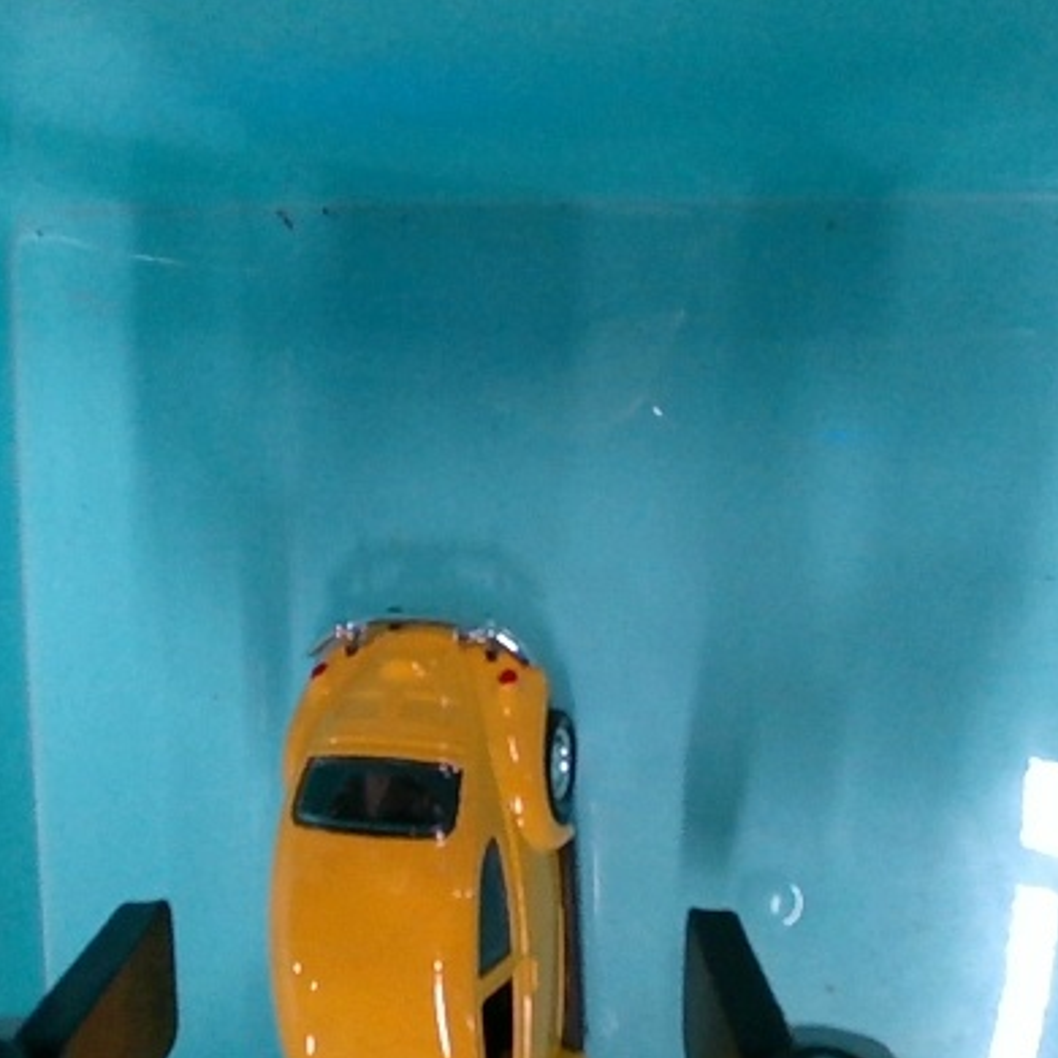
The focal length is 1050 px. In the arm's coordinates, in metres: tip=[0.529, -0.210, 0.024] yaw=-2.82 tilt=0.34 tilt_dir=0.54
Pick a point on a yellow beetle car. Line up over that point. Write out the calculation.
Yellow beetle car: at (424, 929)
Spot straight below the gripper: (436, 947)
Gap right in the image ~ 0.003 m
Gap up in the image ~ 0.009 m
Image right, in the arm's axes = (cos(yaw), sin(yaw)) = (cos(-2.82), sin(-2.82)) = (-0.949, -0.316)
Image up, in the arm's axes = (-sin(yaw), cos(yaw)) = (0.316, -0.949)
Move = gap right * image right + gap up * image up = 0.003 * (-0.949, -0.316) + 0.009 * (0.316, -0.949) = (0.000, -0.009) m
Goal = tip + move = (0.529, -0.210) + (0.000, -0.009) = (0.529, -0.219) m
Length of the move = sqrt(0.000**2 + (-0.009)**2) = 0.009 m
Lined up before the move (within 0.02 m)? 0.009 < 0.02, so yes
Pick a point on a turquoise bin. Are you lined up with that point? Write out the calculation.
Turquoise bin: at (934, 592)
Spot straight below the gripper: (436, 947)
Gap right in the image ~ 0.070 m
Gap up in the image ~ 0.056 m
Image right, in the arm's axes = (cos(yaw), sin(yaw)) = (cos(-2.82), sin(-2.82)) = (-0.949, -0.316)
Image up, in the arm's axes = (-sin(yaw), cos(yaw)) = (0.316, -0.949)
Move = gap right * image right + gap up * image up = 0.070 * (-0.949, -0.316) + 0.056 * (0.316, -0.949) = (-0.049, -0.075) m
Goal = tip + move = (0.529, -0.210) + (-0.049, -0.075) = (0.480, -0.285) m
Length of the move = sqrt((-0.049)**2 + (-0.075)**2) = 0.090 m
Lined up (within 0.02 m)? 0.090 >= 0.02, so no
